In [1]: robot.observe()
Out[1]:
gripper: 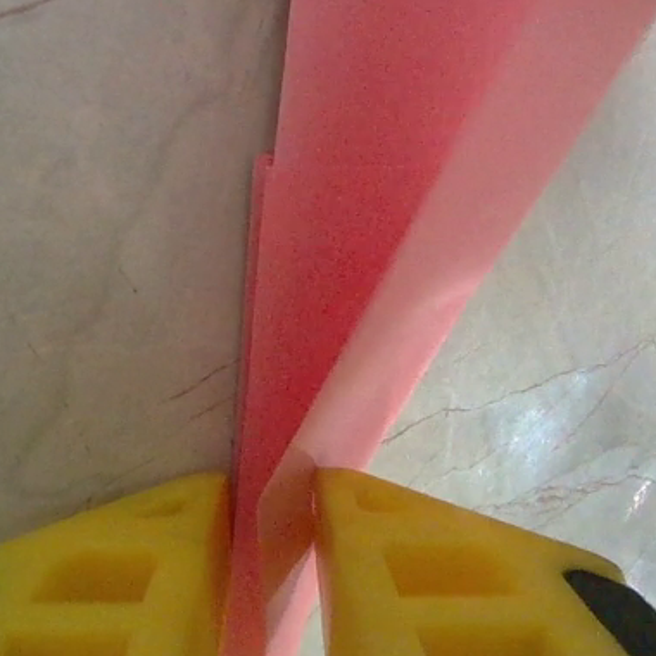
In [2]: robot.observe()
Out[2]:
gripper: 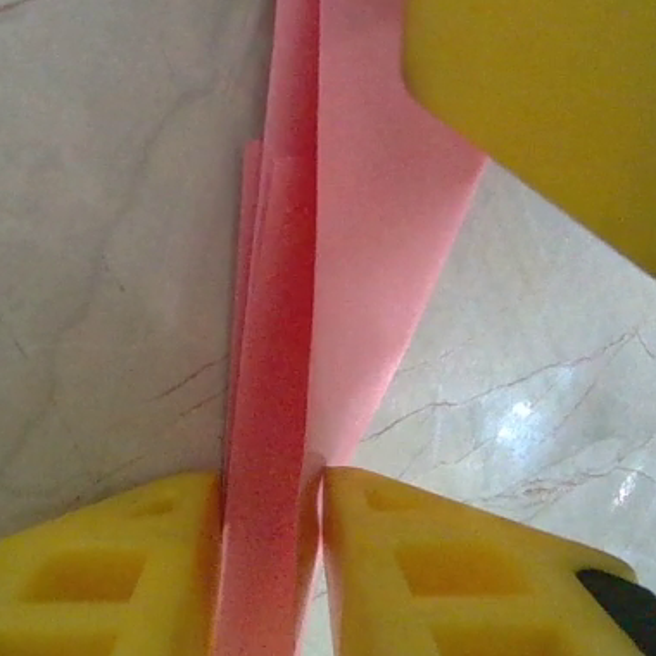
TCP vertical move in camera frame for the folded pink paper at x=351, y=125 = up
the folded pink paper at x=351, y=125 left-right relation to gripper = right
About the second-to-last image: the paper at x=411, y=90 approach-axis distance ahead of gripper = 25 mm
